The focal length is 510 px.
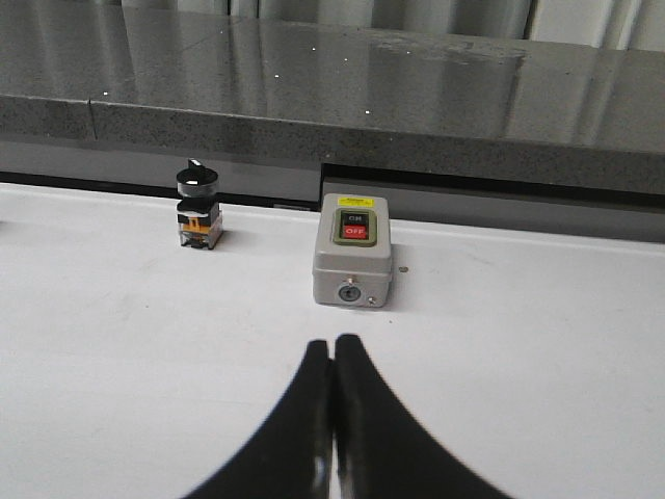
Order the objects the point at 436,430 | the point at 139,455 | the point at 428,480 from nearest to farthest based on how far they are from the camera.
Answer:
the point at 428,480
the point at 139,455
the point at 436,430

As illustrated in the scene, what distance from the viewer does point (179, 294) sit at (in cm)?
39.4

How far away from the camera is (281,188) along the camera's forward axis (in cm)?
52.5

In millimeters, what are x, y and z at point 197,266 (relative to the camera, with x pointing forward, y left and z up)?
(428, 110, -24)

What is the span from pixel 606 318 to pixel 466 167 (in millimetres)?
172

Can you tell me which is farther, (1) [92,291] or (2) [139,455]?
(1) [92,291]

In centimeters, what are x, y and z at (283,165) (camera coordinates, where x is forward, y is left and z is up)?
(50.7, 4.6, 7.1)

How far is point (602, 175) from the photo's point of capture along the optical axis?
465mm

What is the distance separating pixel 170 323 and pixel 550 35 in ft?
3.103

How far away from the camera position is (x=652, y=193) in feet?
1.547

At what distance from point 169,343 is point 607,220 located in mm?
422

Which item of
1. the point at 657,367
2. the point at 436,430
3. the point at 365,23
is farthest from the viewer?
the point at 365,23

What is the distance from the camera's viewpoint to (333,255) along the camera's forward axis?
14.49 inches

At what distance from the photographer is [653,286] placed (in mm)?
446

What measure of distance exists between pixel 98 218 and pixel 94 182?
0.244 ft

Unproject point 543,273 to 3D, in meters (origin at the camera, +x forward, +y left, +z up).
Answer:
(0.451, -0.188, -0.032)

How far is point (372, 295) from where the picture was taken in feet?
1.261

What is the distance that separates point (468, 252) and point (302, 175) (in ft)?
0.582

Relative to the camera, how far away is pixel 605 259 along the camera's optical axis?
1.571 feet

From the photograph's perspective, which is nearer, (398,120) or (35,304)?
(35,304)

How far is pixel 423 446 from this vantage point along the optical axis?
0.071 metres

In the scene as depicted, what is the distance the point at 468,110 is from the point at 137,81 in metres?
0.353

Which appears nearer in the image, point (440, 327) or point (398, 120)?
point (440, 327)
